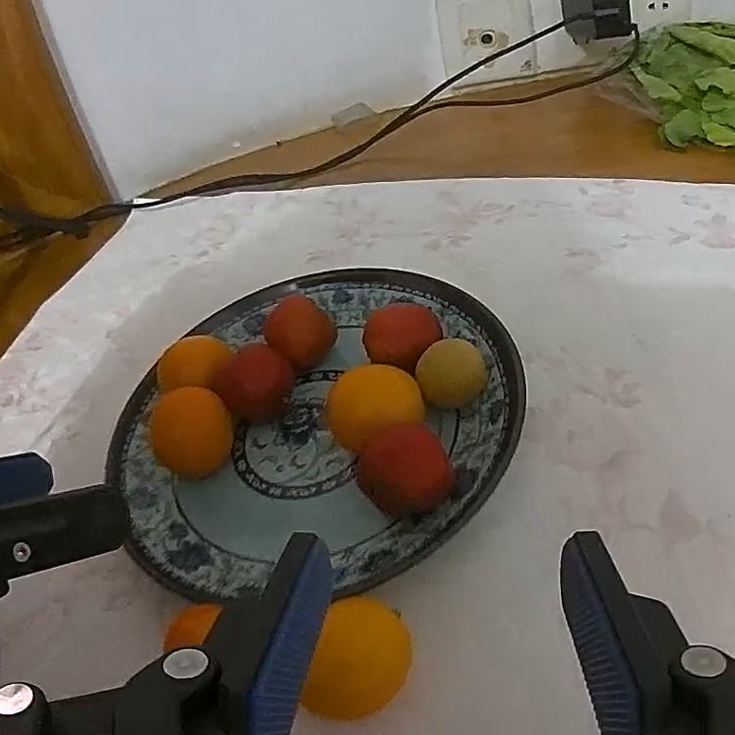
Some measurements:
Tell me how wide the red fruit at x=253, y=381 is. -> Around 31 millimetres
Distance between the blue patterned plate at x=210, y=540 and the red fruit at x=253, y=381 please -> Around 65 millimetres
How far from the camera would you say the blue patterned plate is? -> Around 211 millimetres
